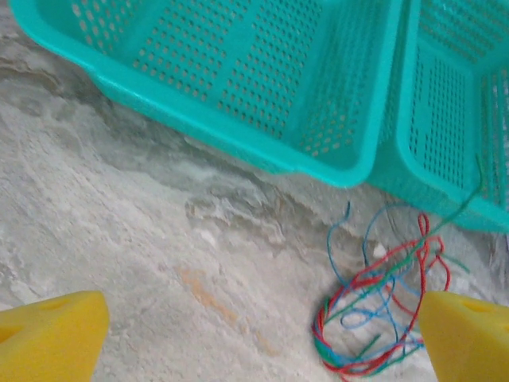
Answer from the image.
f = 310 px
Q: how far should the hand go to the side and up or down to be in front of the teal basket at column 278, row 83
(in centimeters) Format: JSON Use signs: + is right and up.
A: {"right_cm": 1.9, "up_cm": 2.9}
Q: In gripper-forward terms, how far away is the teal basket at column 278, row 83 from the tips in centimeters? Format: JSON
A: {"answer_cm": 31.1}
